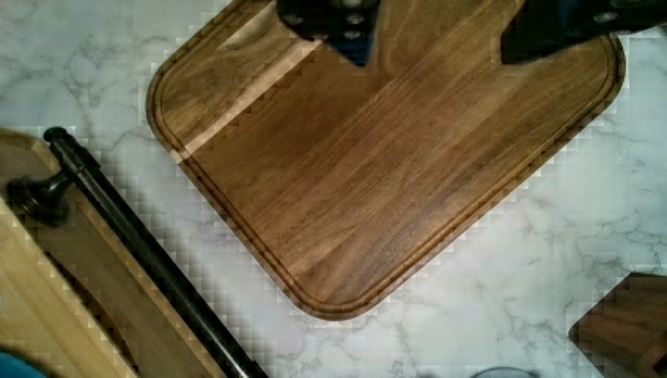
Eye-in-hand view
Q: How far into the scene is pixel 117,98, counting from the camera? Answer in a sentence.
A: The distance between the camera and pixel 117,98 comes out to 49.4 centimeters.
Q: How far into the scene is the dark brown tray at pixel 378,172, counting from the camera? Answer in a sentence.
A: The distance between the camera and the dark brown tray at pixel 378,172 comes out to 45.3 centimeters.
Q: How far into the scene is the long black bar handle at pixel 142,243, counting from the camera? Answer in a sentence.
A: The distance between the camera and the long black bar handle at pixel 142,243 comes out to 38.3 centimeters.
Q: How far into the scene is pixel 189,183, counting from the camera? Answer in a sentence.
A: The distance between the camera and pixel 189,183 comes out to 48.0 centimeters.
Q: How far into the scene is pixel 604,287, counting from the camera? Answer in a sentence.
A: The distance between the camera and pixel 604,287 comes out to 44.2 centimeters.
